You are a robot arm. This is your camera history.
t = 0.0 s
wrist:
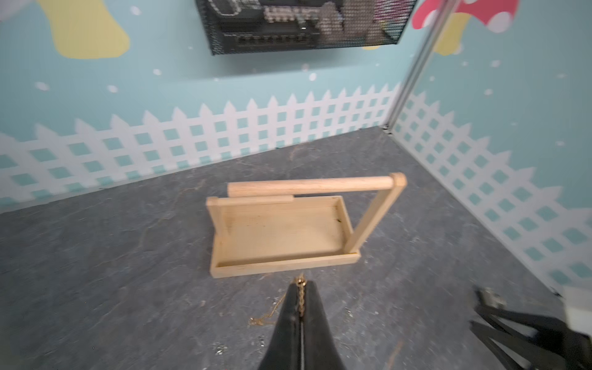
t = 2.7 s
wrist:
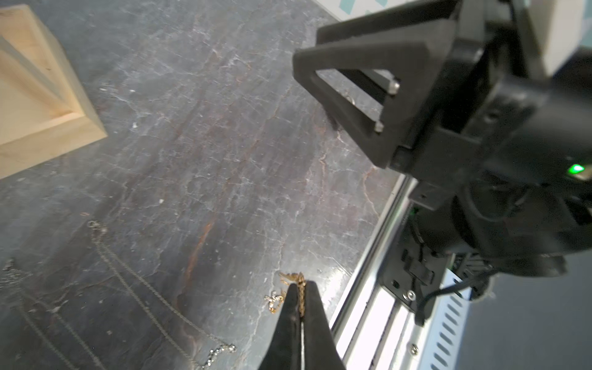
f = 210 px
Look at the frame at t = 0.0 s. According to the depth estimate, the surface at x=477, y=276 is 0.480 m from the camera.
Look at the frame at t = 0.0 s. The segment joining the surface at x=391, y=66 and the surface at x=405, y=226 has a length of 0.494 m.
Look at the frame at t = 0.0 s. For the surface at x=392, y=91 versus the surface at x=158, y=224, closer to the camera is the surface at x=158, y=224.
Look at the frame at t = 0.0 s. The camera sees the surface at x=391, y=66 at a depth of 0.690 m.
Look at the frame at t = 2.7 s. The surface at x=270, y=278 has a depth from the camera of 0.220 m.
